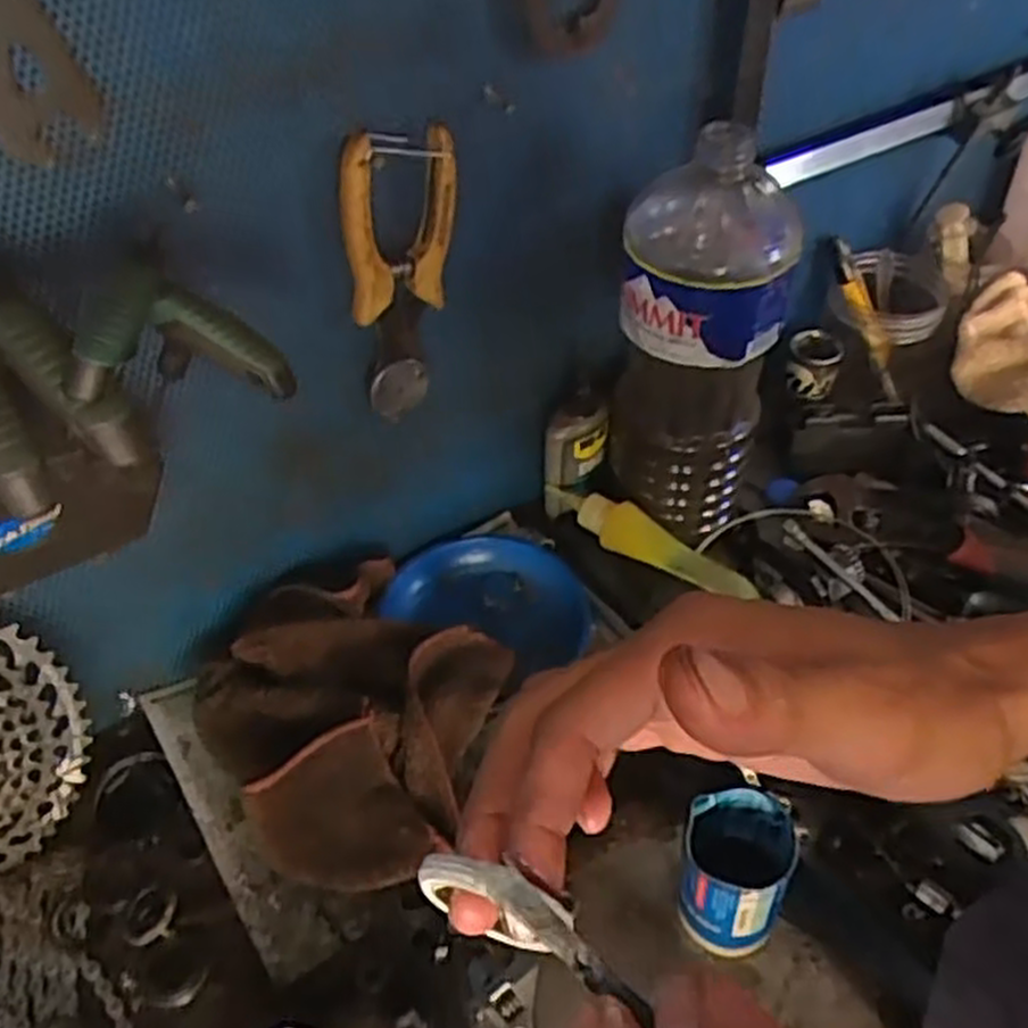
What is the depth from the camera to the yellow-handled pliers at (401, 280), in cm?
50.2
